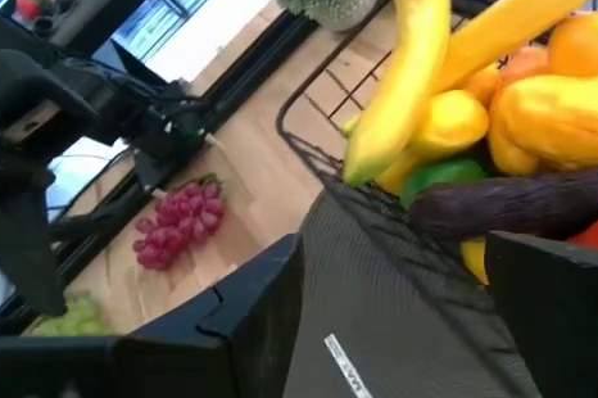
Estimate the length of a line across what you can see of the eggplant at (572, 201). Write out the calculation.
Actual span: about 3.2 cm
Endpoints: (569, 173), (577, 232)
Apparent span = sqrt((577 - 569)^2 + (232 - 173)^2) = 60 px
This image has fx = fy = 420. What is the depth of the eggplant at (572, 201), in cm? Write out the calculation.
Distance = focal length * actual span / apparent span = 420 * 3.2 / 60 = 22.4 cm
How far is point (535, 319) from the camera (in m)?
0.082
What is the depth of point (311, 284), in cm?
37.9
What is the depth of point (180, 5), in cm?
334.1
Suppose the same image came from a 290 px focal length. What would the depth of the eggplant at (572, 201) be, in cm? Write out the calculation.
Distance = focal length * actual span / apparent span = 290 * 3.2 / 60 = 15.5 cm
